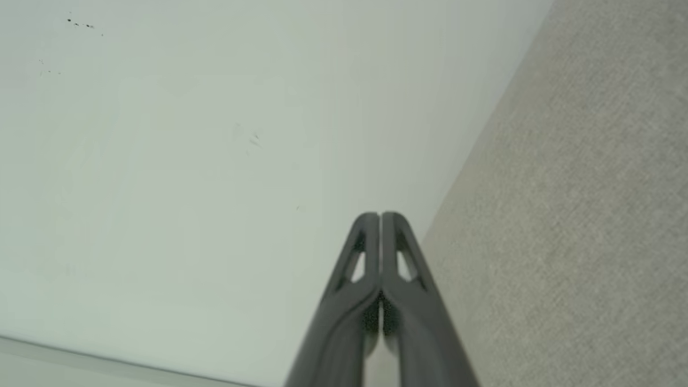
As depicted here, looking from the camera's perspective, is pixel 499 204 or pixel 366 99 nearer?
pixel 499 204

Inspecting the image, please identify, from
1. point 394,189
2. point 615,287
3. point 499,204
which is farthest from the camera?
point 394,189

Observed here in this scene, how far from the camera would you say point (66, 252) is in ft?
2.60

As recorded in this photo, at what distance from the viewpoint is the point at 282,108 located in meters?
0.62

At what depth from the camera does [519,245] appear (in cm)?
27.1

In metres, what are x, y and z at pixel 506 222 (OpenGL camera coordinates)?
(0.114, -0.020, -0.299)

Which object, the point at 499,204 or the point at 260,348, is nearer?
the point at 499,204

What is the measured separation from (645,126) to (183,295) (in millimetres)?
813

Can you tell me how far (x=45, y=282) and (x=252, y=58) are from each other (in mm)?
602

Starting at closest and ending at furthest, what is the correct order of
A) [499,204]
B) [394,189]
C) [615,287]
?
[615,287]
[499,204]
[394,189]

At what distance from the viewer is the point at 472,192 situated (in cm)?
37.8

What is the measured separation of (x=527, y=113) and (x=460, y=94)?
11.32 inches

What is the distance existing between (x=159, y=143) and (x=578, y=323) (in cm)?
62.5

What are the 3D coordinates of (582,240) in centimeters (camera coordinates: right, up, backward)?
(12.2, -2.4, -21.5)

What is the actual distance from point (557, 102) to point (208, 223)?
603 mm

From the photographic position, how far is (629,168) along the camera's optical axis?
197 mm

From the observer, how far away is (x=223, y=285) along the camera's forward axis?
0.82 metres

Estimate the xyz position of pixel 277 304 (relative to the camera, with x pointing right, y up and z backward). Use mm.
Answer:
(-127, -213, -844)

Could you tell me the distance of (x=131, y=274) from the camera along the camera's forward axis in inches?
32.09

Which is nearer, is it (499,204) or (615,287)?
(615,287)

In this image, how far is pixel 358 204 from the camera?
702mm

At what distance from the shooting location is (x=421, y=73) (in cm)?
58.2

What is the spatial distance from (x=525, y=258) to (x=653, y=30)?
0.463ft
